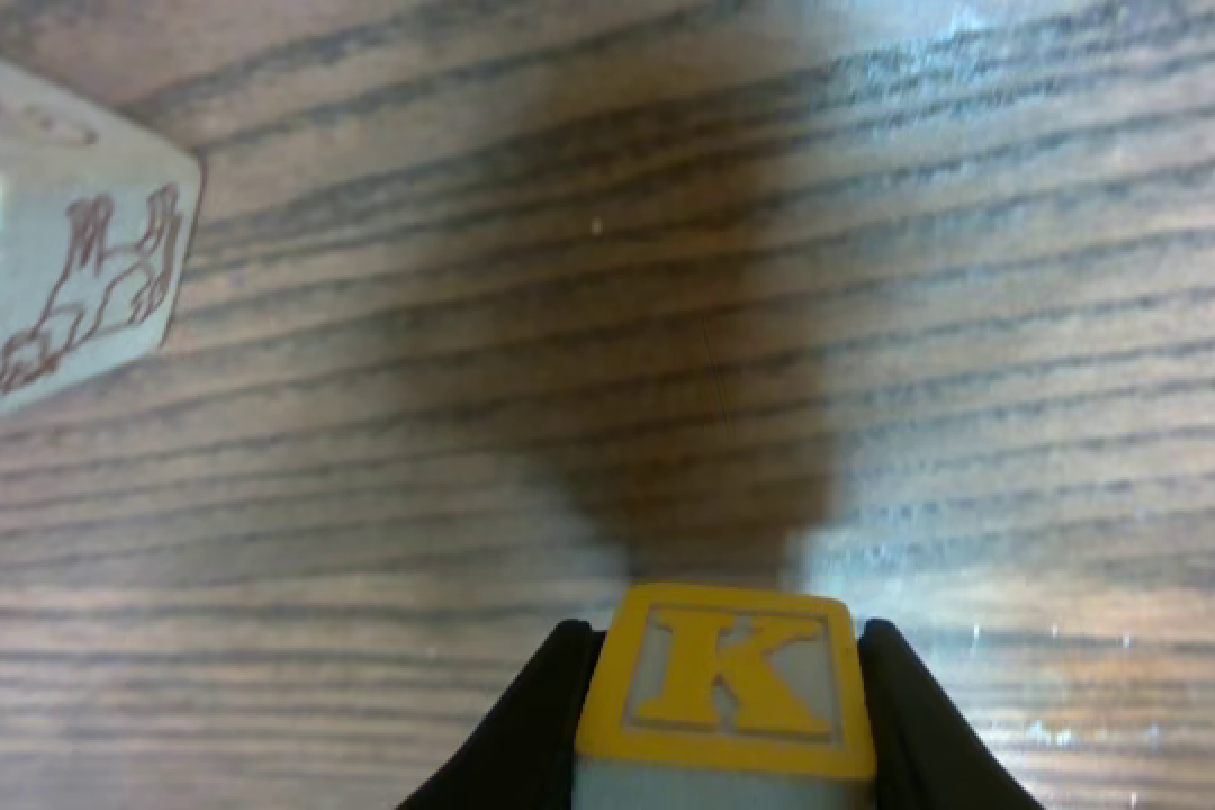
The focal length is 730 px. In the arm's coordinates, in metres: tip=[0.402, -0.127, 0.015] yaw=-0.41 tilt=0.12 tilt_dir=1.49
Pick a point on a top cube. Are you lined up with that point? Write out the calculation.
Top cube: pixel (88, 183)
Spot straight below the gripper: (703, 576)
Error right in the image ≈ -0.066 m
Error up in the image ≈ 0.060 m
Image right, in the arm's axes = (cos(yaw), sin(yaw)) = (cos(-0.41), sin(-0.41)) = (0.917, -0.399)
Image up, in the arm's axes = (-sin(yaw), cos(yaw)) = (0.399, 0.917)
Move = error right * image right + error up * image up = -0.066 * (0.917, -0.399) + 0.060 * (0.399, 0.917) = (-0.037, 0.081) m
Goal = tip + move = (0.402, -0.127) + (-0.037, 0.081) = (0.365, -0.046) m
Distance to move = sqrt((-0.037)^2 + 0.081^2) = 0.089 m
Lined up (within 0.02 m)? 0.089 >= 0.02, so no
